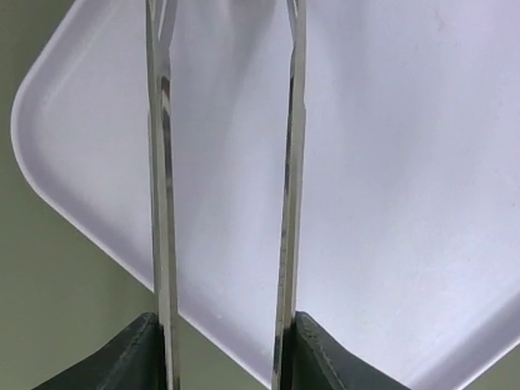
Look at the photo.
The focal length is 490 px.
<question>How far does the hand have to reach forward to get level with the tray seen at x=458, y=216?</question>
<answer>Roughly 60 millimeters.</answer>
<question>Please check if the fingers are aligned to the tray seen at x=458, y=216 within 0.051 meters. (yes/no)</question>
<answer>no</answer>
